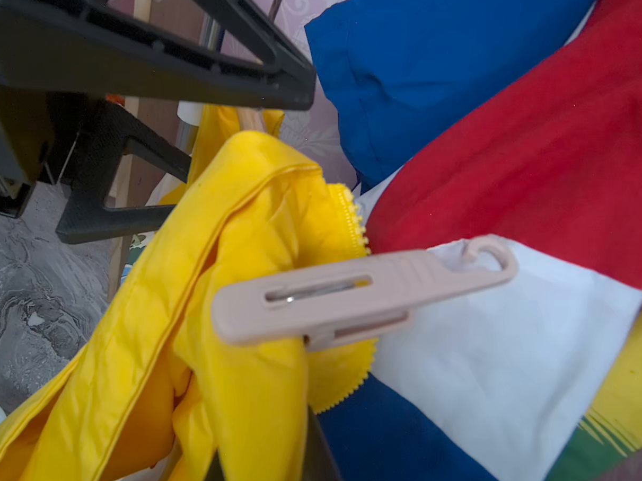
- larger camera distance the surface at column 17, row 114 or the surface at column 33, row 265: the surface at column 33, row 265
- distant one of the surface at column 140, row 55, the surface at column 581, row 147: the surface at column 581, row 147
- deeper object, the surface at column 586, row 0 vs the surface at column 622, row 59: the surface at column 586, row 0
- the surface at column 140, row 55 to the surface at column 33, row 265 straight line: 60 cm
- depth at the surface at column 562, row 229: 14 cm
